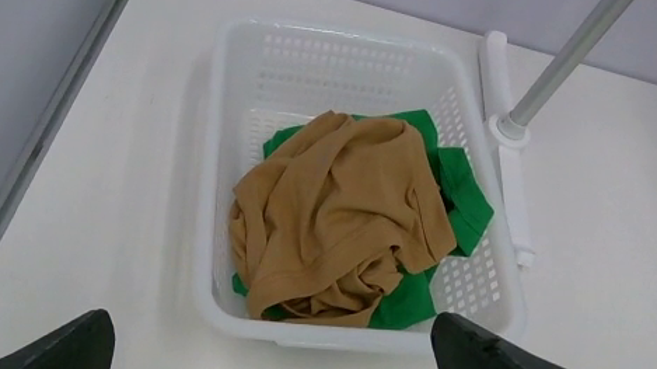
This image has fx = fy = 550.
### What forward distance along the approach axis separates the fingertips from the green garment at pixel <405, 307>? In cm, please. Tell me briefly.
Approx. 20.4 centimeters.

### what's the side-to-side gap from the fingers to the green garment at pixel <405, 307>
In cm, please. Tell me briefly.
Maybe 11.1 centimeters to the right.

